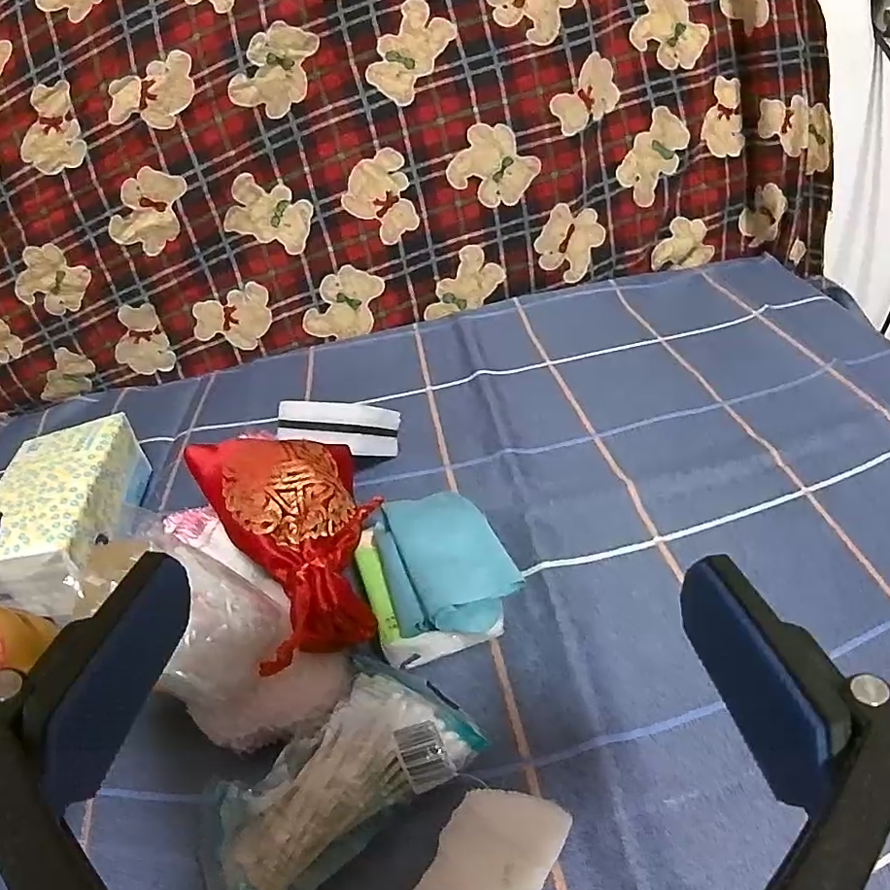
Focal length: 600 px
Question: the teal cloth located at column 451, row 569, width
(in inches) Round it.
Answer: 2 inches

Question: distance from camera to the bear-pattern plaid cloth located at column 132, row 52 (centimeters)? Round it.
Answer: 35 centimeters

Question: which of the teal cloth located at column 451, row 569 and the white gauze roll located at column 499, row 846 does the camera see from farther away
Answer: the teal cloth

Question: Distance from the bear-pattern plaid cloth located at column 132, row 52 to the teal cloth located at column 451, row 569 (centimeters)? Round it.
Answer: 42 centimeters

